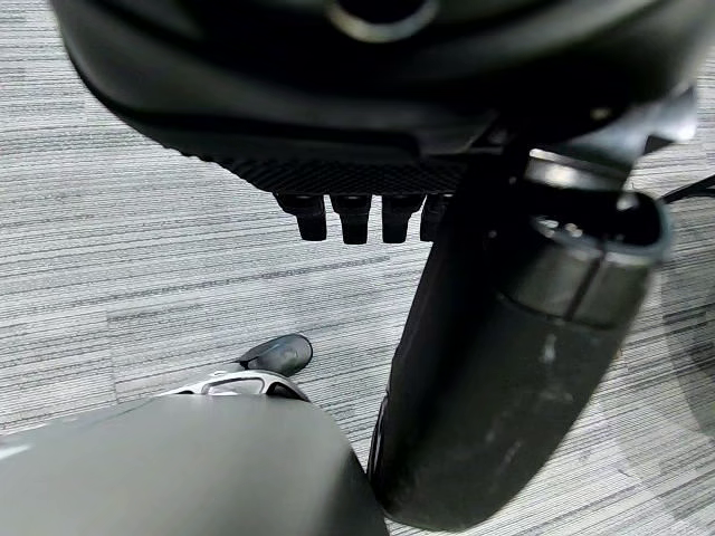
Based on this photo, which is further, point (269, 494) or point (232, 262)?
point (232, 262)

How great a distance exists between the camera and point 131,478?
7.2 centimetres

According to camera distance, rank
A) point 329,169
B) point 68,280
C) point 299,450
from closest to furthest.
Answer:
1. point 329,169
2. point 299,450
3. point 68,280

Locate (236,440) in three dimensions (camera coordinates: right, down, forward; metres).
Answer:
(-0.043, 0.049, 0.106)

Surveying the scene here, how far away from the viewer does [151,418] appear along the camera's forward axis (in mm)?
111

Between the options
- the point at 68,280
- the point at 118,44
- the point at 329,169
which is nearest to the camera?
the point at 118,44

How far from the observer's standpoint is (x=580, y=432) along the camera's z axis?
0.688m

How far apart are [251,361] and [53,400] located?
288 mm

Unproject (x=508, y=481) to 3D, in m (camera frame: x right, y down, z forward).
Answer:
(0.024, 0.036, 0.061)

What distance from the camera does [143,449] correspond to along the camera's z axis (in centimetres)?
8.6

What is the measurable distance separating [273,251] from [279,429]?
522 mm

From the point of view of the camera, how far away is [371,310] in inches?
24.74

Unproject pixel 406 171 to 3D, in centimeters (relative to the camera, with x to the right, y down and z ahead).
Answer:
(0.6, -2.3, 6.9)

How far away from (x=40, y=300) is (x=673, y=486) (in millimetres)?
1234

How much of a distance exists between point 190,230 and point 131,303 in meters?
0.146

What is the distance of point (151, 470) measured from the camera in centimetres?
7.8

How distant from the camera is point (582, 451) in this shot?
2.235ft

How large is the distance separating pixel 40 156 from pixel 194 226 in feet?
0.821

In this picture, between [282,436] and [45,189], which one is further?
[45,189]

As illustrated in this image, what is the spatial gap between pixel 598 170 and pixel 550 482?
786 mm

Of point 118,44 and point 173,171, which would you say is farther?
point 173,171

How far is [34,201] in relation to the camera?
0.514 m

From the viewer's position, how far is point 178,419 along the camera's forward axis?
0.114 m
